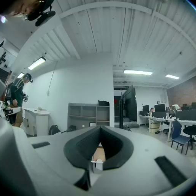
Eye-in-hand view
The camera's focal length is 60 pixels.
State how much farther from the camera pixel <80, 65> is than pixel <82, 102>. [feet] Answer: 0.7 ft.
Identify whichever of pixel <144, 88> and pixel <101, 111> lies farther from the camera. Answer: Pixel <144, 88>.
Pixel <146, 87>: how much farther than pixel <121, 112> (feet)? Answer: 6.2 ft.
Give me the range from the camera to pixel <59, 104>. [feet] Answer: 4.5 ft.
